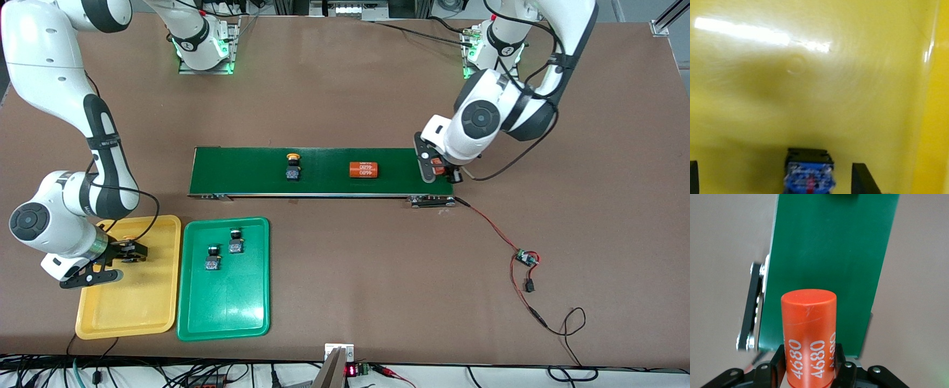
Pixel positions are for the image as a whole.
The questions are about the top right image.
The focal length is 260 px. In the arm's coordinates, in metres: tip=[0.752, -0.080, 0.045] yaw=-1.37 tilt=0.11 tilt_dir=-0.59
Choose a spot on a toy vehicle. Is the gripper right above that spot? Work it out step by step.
Toy vehicle: at (807, 184)
Going straight down, the gripper lands at: (776, 147)
Gap right in the picture ≈ 0.021 m
Gap up in the picture ≈ -0.019 m
Picture right, in the arm's axes = (cos(yaw), sin(yaw)) = (cos(-1.37), sin(-1.37)) = (0.199, -0.980)
Picture up, in the arm's axes = (-sin(yaw), cos(yaw)) = (0.980, 0.199)
Move = gap right * picture right + gap up * picture up = 0.021 * (0.199, -0.980) + (-0.019) * (0.980, 0.199) = (-0.014, -0.024) m
Goal = tip + move = (0.752, -0.080) + (-0.014, -0.024) = (0.738, -0.104) m
Distance to move = sqrt((-0.014)^2 + (-0.024)^2) = 0.028 m
Lined up (within 0.02 m)? 0.028 >= 0.02, so no
